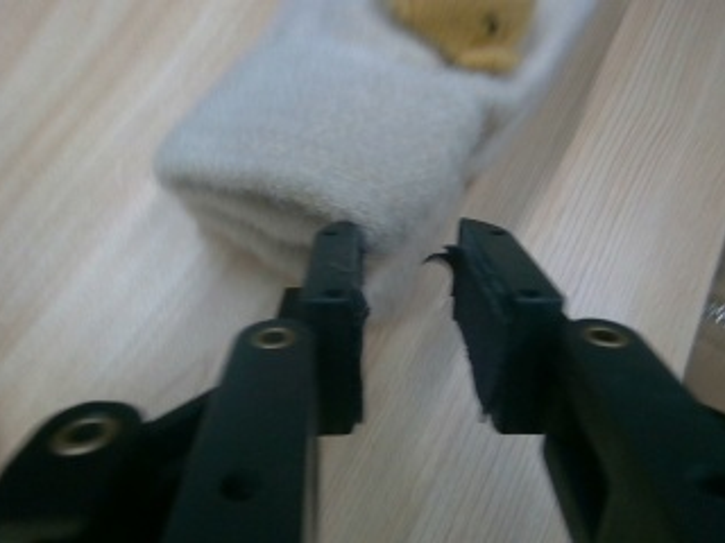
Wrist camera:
Would you say point column 137, row 347 sits under 0.06 meters away from the camera?
1) No
2) Yes

1)

How much distance separates the camera from point column 617, row 367?
1) 0.067 meters
2) 0.113 meters

1)

dist point column 137, row 347 to point column 250, row 347?
1) 0.159 meters
2) 0.084 meters

2)

